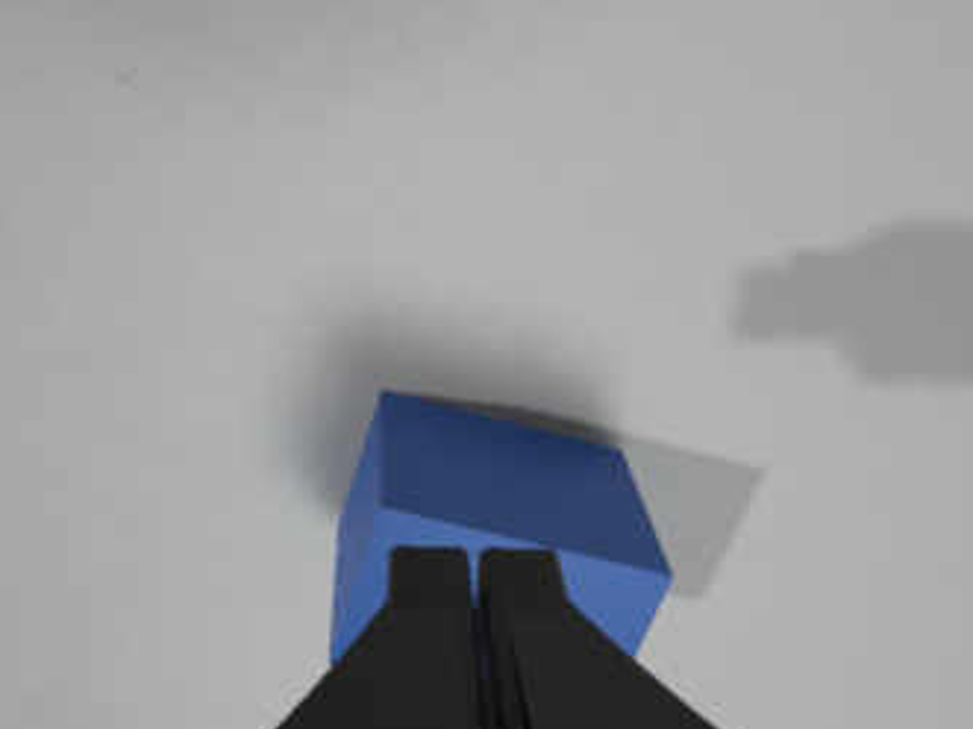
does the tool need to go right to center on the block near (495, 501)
yes
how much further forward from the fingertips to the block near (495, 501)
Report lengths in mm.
around 88 millimeters
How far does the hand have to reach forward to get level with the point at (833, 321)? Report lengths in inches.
around 5.0 inches
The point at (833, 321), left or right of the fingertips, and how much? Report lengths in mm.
93 millimeters right
